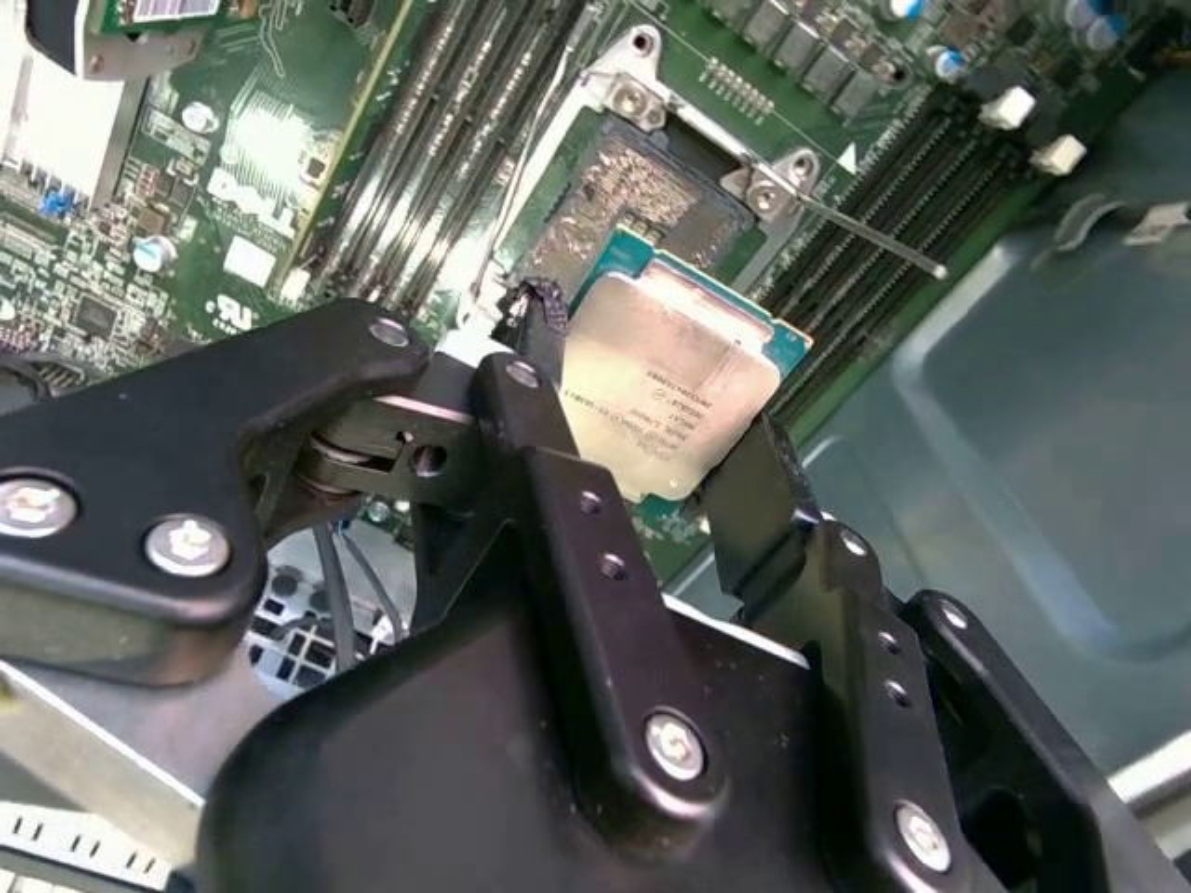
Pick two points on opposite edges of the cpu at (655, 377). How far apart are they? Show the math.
Actual size ~ 4.3 cm
Endpoints: (569, 323), (742, 432)
Size in pixels = sqrt((742 - 569)**2 + (432 - 323)**2) = 204 px
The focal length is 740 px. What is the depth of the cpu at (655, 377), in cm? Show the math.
Distance from the camera = focal length * actual size / size in pixels = 740 * 4.3 / 204 = 15.6 cm
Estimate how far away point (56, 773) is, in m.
0.06
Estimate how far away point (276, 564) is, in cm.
31.3
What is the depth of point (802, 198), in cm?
20.8
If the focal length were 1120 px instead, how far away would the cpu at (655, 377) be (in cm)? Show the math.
Distance from the camera = focal length * actual size / size in pixels = 1120 * 4.3 / 204 = 23.6 cm
